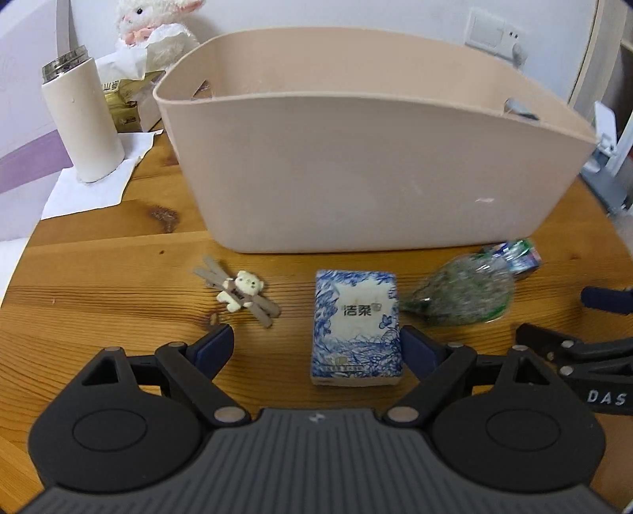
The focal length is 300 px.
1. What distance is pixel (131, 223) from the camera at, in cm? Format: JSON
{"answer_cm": 22.0}
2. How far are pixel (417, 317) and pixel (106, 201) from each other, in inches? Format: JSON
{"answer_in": 11.7}
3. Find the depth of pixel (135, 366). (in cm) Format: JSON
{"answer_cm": 8.2}
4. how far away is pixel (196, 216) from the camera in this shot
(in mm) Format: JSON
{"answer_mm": 224}
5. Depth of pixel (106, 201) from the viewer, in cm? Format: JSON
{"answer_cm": 23.7}
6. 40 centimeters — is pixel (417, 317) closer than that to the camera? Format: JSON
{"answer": true}
